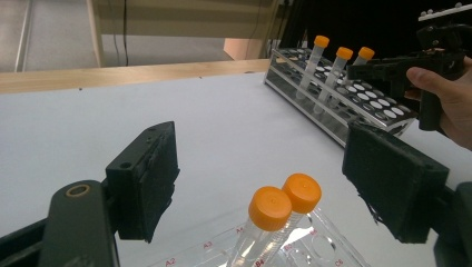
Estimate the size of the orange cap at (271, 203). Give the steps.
True size ≈ 2.2 cm
Edges: (260, 227), (279, 189)
Size in pixels = √((279 - 260)² + (227 - 189)²) = 42 px
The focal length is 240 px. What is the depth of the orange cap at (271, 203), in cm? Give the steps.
Distance = focal length × true size / size in pixels = 240 × 2.2 / 42 = 12.6 cm
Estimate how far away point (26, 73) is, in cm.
39.3
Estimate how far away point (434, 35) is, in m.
0.311
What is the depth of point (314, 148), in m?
0.368
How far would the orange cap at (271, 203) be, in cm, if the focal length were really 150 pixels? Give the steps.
Distance = focal length × true size / size in pixels = 150 × 2.2 / 42 = 7.9 cm
